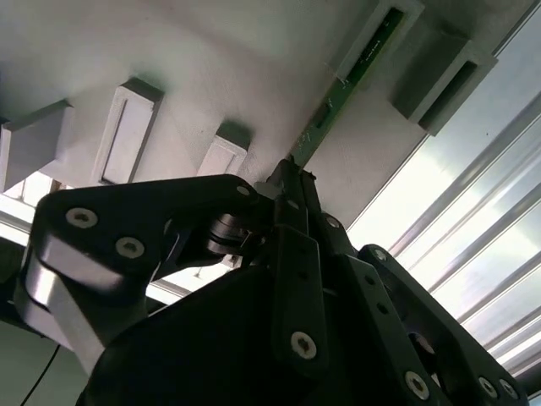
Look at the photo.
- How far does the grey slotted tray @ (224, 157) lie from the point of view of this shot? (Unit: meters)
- The grey slotted tray @ (224, 157) sits about 0.163 meters away.
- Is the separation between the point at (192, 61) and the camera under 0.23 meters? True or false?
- True.
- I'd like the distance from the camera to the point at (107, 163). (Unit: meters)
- 0.169 meters from the camera.
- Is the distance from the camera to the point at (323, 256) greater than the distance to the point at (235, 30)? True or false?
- False.
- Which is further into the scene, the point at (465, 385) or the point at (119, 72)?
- It's the point at (119, 72).
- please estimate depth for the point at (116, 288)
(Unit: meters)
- It's about 0.068 meters away.
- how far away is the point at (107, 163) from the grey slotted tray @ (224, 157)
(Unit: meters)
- They're about 0.061 meters apart.
